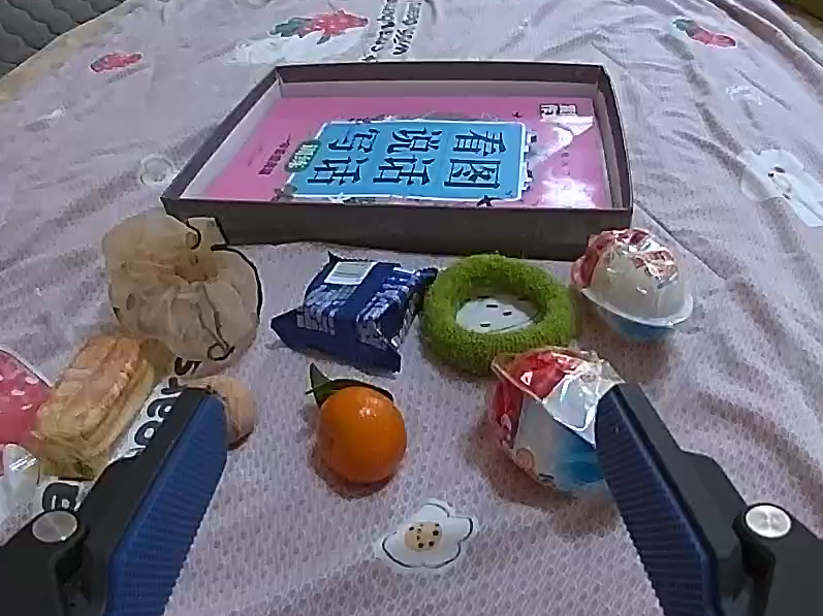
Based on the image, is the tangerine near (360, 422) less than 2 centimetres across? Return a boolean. False
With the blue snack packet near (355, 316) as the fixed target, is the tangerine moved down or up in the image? Up
